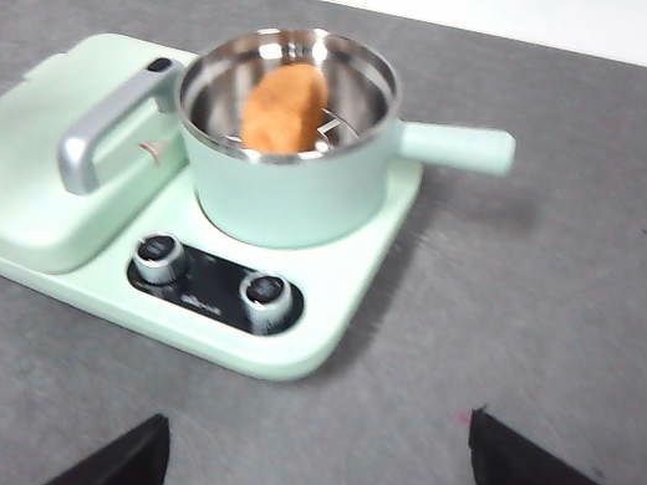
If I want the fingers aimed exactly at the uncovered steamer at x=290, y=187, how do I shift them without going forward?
The offset is 0.018m to the left and 0.007m up.
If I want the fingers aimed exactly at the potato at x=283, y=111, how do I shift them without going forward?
The offset is 0.024m to the left and 0.051m up.
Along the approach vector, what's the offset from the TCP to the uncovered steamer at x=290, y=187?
0.262m.
